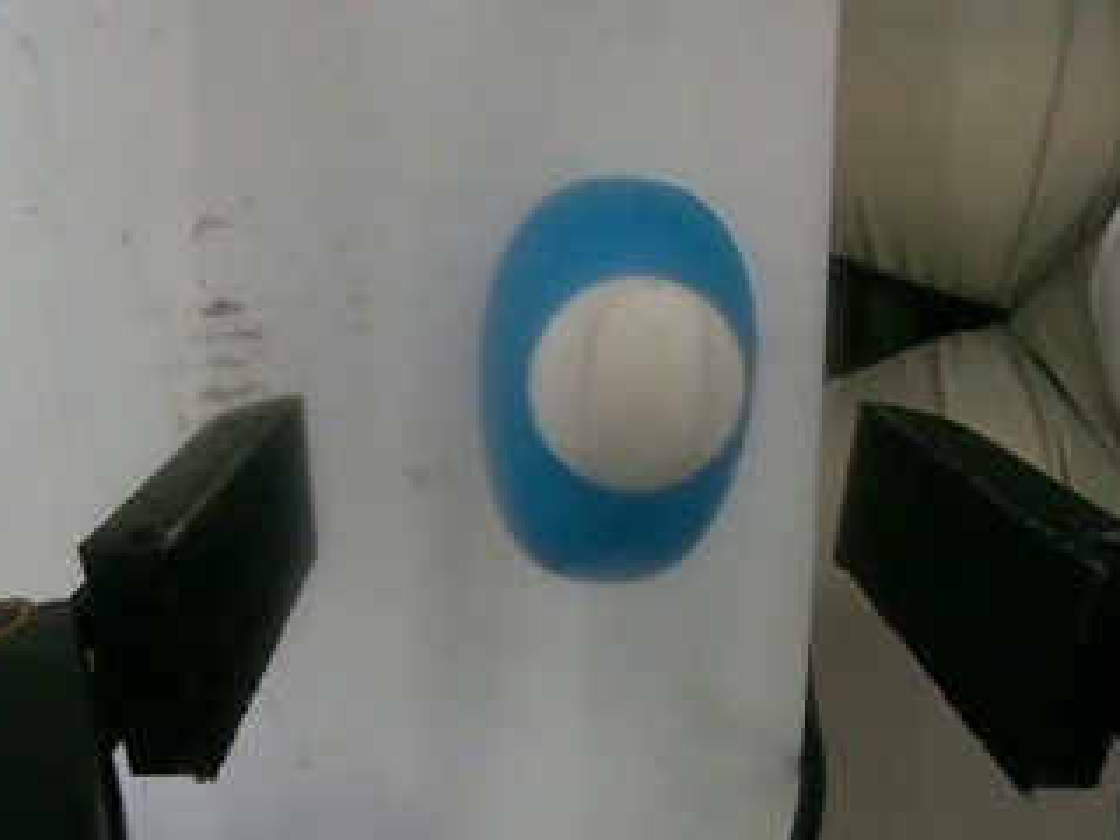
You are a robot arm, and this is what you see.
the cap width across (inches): 1.3
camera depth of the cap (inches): 4.5
